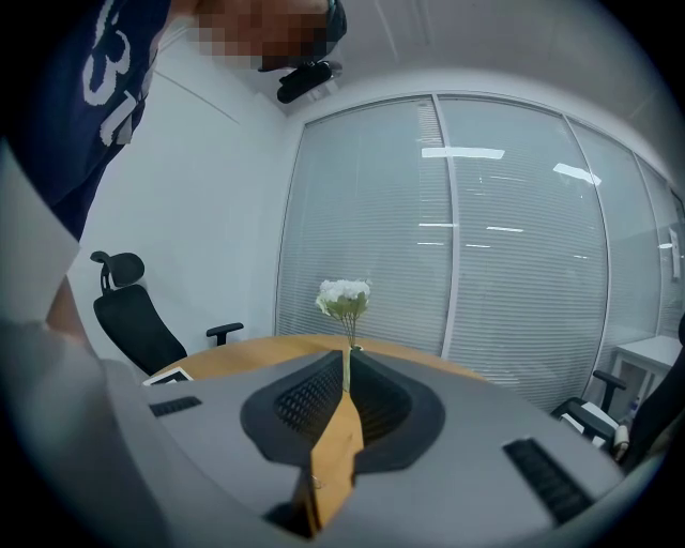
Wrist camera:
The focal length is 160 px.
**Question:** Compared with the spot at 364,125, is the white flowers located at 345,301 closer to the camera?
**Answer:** Yes

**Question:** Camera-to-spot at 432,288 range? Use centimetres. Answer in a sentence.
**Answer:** The camera sees the spot at 432,288 at a depth of 71.0 cm.

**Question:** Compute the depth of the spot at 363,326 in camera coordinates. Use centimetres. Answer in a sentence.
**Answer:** The range from the camera to the spot at 363,326 is 84.1 cm.

